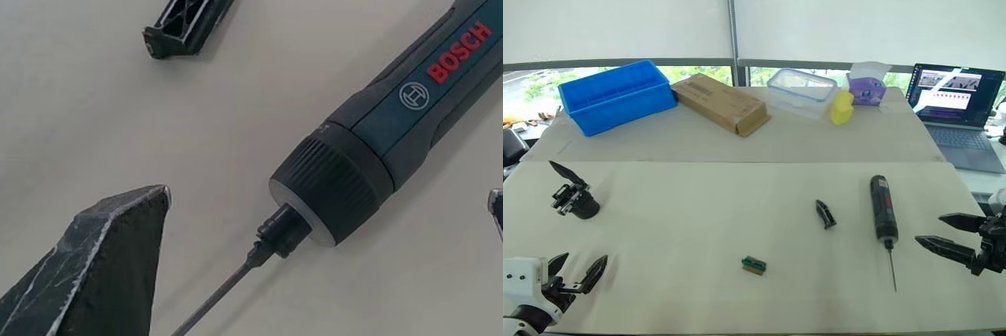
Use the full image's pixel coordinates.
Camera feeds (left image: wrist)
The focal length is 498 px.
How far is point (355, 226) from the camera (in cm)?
17.5
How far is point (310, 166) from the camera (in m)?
0.174
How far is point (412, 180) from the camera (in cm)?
19.9
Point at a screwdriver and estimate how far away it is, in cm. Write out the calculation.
Location: (440, 85)
Edge pixels: (325, 121), (393, 191)
Size in the image = sqrt((393 - 325)**2 + (191 - 121)**2) = 98 px
Actual size ~ 3.6 cm
Distance = focal length * actual size / size in the image = 498 * 3.6 / 98 = 18.3 cm
